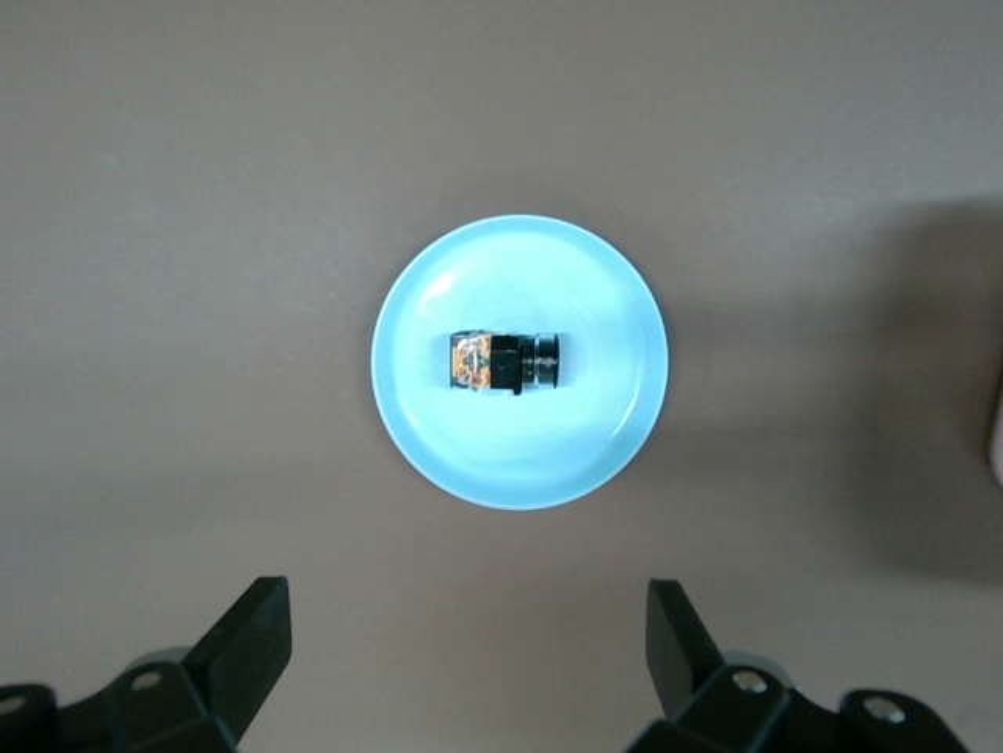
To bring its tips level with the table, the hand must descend 24.5 centimeters.
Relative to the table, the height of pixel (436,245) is 1.6 centimeters.
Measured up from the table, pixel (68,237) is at 0.0 centimeters.
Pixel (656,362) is 1.6 centimeters above the table.
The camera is 39.7 centimeters above the table.
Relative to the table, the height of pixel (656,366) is 1.6 centimeters.
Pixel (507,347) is 3.1 centimeters above the table.
